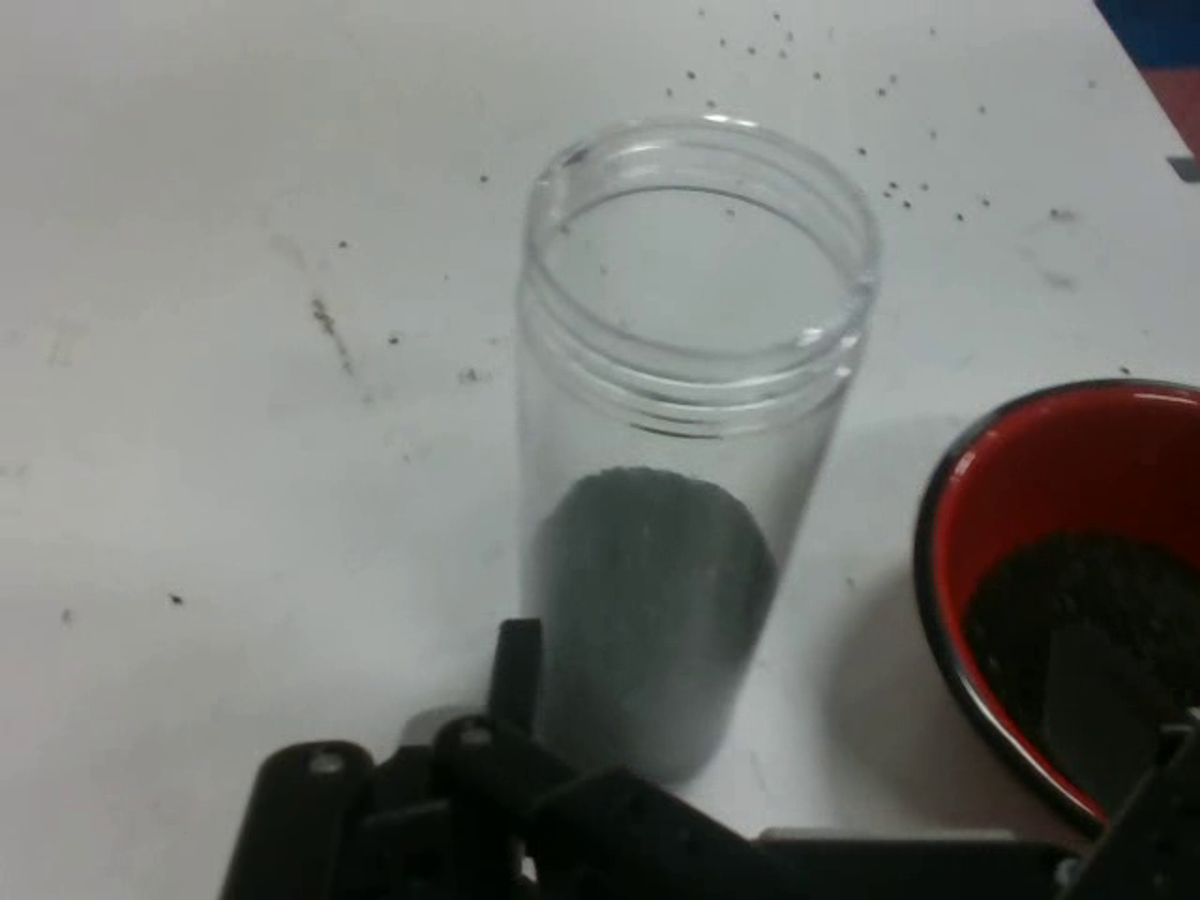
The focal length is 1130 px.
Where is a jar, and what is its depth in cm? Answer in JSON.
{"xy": [694, 411], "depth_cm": 18.7}
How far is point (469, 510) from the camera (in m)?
0.371
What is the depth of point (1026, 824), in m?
0.318
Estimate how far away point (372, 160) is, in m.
0.476
